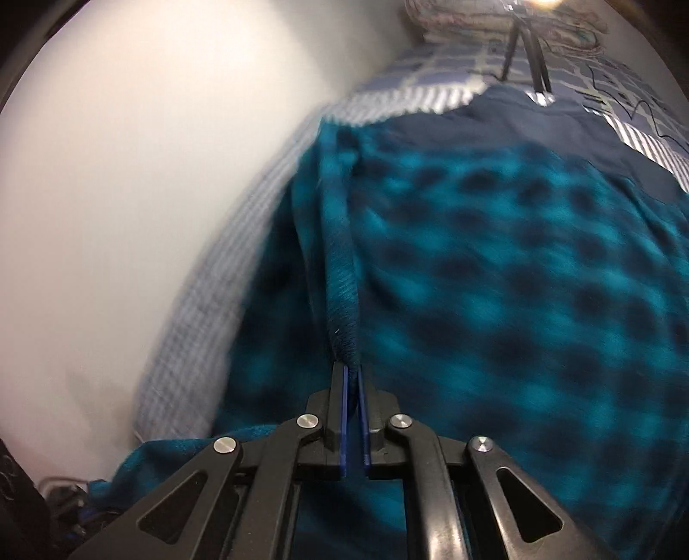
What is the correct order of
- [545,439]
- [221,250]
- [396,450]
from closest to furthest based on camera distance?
[396,450] < [545,439] < [221,250]

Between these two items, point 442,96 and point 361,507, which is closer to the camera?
point 361,507

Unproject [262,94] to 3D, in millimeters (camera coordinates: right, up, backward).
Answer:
(-154, 382, -374)

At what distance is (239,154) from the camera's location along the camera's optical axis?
15.57 inches

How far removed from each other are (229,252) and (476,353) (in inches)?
12.12

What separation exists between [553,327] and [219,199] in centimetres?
47.8

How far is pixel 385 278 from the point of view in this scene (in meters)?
0.194

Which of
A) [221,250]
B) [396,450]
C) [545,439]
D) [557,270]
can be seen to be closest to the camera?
[396,450]

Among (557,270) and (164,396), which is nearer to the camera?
(557,270)

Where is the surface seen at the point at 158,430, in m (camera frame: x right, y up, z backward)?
(-0.238, -0.172, -0.247)

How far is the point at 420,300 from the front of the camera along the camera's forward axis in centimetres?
17.7

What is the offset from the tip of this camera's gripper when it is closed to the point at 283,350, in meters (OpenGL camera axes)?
(-0.050, -0.007, -0.080)

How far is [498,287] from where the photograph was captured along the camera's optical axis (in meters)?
0.157

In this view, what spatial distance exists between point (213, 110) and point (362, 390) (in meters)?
0.472

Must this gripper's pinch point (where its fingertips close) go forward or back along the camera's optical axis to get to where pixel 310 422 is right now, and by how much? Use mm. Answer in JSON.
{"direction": "back", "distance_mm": 54}

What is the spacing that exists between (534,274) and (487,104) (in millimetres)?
289

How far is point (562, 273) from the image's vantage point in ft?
0.447

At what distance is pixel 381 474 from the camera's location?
0.064m

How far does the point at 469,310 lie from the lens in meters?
0.159

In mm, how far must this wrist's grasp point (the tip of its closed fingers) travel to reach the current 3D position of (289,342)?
93

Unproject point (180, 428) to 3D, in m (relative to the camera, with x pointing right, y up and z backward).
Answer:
(-0.188, -0.151, -0.235)

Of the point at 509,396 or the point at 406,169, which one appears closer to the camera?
the point at 509,396

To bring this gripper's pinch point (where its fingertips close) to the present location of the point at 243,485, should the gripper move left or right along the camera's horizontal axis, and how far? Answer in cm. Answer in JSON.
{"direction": "left", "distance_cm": 3.0}

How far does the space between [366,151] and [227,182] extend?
0.267 metres

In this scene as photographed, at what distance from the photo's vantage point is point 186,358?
27.9 cm

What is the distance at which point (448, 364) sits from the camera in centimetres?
15.1

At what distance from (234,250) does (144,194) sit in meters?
0.184
